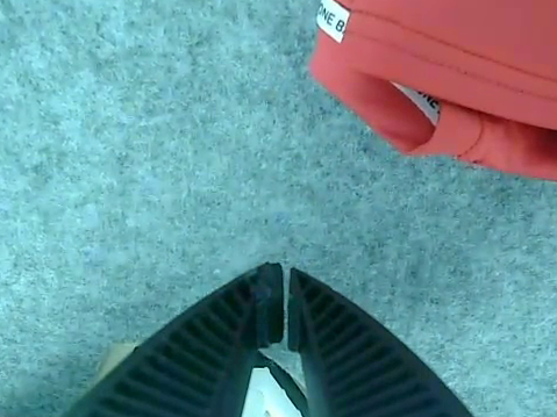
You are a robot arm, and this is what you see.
- camera proximity the surface at (531, 114) vs the surface at (106, 414): The surface at (106, 414).
- the surface at (98, 325) range from camera: 0.261 m.
- closer one (the surface at (545, 66), the surface at (448, 264)): The surface at (545, 66).
